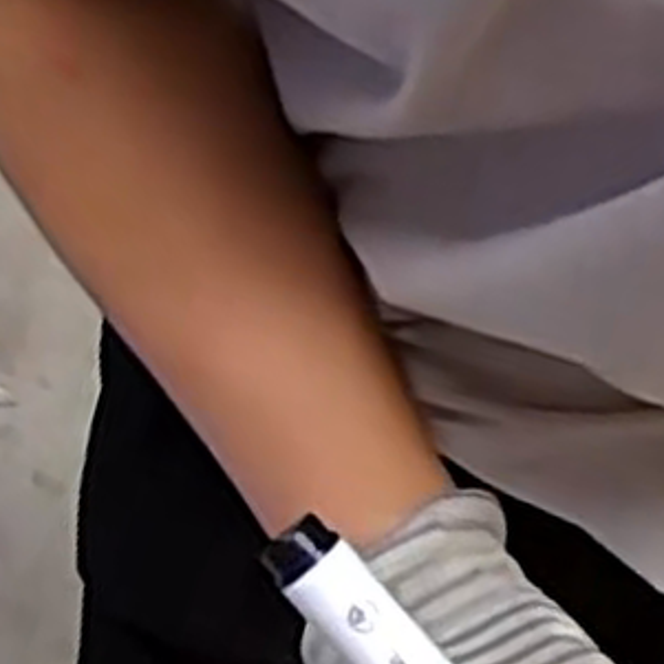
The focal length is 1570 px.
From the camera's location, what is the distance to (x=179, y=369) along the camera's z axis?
39.6 centimetres

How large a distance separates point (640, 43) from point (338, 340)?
0.143 meters

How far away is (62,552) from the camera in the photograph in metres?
1.366

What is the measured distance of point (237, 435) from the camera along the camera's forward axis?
1.281 ft

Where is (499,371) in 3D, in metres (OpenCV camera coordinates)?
(0.044, 0.011, 0.415)

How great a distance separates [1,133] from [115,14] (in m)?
0.044

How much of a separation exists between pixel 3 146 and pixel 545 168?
14.8cm

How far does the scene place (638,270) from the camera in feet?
0.975

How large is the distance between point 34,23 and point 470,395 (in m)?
0.147

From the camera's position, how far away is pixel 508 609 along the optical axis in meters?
0.343

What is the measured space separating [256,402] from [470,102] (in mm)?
120

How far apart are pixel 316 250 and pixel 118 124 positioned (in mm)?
57

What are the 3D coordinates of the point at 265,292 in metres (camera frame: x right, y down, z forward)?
(-0.016, -0.010, 0.384)

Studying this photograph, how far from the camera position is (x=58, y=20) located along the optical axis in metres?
0.377

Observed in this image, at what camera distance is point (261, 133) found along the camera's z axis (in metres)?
0.402

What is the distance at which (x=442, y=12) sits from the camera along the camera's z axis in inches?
10.29

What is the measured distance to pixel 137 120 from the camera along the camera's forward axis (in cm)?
38.0

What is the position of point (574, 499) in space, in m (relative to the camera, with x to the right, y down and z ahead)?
(0.065, 0.045, 0.421)
